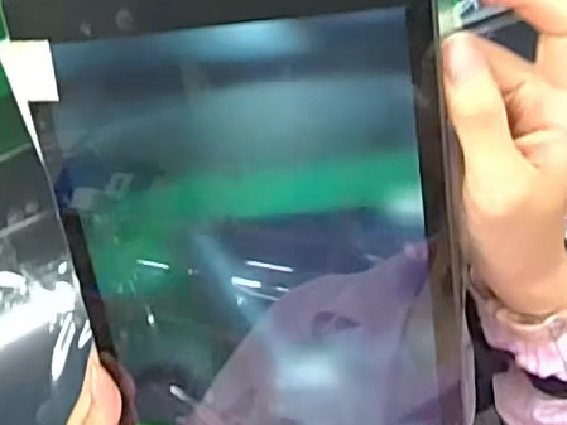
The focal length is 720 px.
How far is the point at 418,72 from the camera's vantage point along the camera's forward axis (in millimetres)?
246

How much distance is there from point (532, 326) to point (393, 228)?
0.089 m

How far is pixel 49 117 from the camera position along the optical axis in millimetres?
295

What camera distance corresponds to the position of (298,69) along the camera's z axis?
25.8 centimetres

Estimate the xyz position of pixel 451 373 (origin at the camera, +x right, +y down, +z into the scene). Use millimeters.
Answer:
(66, 63, 296)

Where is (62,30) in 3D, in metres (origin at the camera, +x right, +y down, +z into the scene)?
(-0.087, -0.072, 0.273)

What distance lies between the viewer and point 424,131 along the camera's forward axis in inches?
10.05

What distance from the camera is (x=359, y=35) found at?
246mm

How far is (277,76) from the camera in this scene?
0.856 feet

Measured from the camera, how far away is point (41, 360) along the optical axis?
0.490m

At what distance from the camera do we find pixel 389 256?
28.3cm

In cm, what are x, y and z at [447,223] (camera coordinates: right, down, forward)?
(6.0, 0.3, 26.8)

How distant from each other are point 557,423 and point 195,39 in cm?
25.5

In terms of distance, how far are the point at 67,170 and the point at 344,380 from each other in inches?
5.81

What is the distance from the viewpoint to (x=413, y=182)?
0.870 feet
